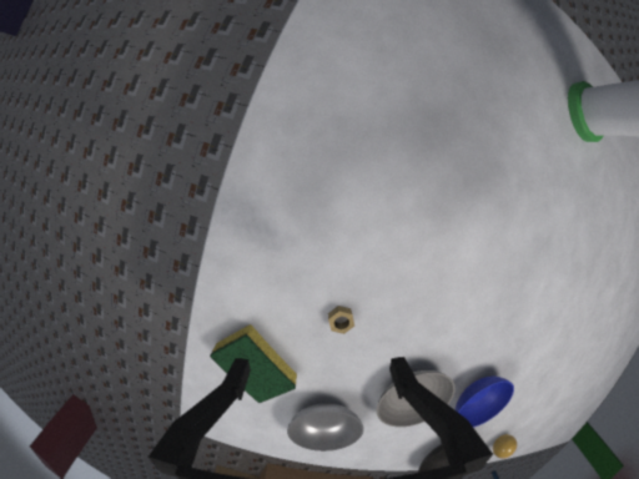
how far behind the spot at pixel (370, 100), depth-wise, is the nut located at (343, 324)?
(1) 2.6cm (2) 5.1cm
(2) 5.1cm
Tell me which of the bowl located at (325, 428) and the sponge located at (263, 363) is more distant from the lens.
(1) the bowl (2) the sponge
(1) the bowl
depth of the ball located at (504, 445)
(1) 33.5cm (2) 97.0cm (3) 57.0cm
(1) 33.5cm
